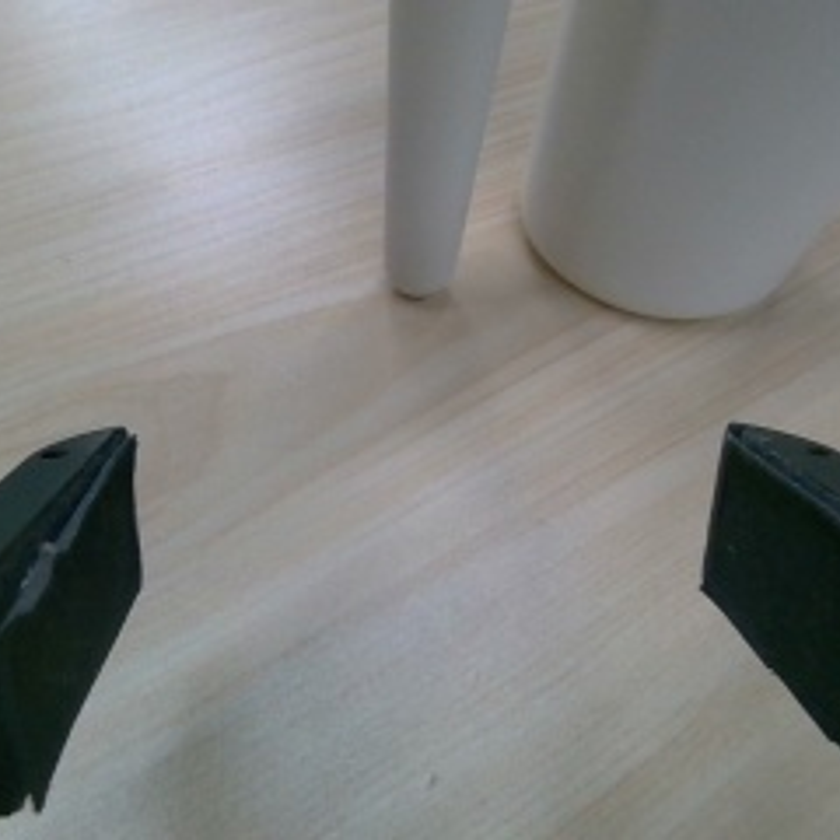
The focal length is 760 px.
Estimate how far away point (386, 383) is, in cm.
17.3
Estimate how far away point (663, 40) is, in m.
0.133
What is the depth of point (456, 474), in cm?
15.9
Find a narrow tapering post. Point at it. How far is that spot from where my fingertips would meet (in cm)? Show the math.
Where the fingertips would meet: pixel (414, 470), depth: about 11.4 cm
Narrow tapering post: pixel (442, 145), depth: about 14.6 cm
Ahead = object depth - fingertip depth = 14.6 - 11.4 = 3.2 cm
Right of the fingertips: about 0.8 cm
Down from the fingertips: about -6.0 cm
Distance = sqrt(ahead^2 + right^2 + down^2) = sqrt(3.2^2 + 0.8^2 + (-6.0)^2) = 6.8 cm
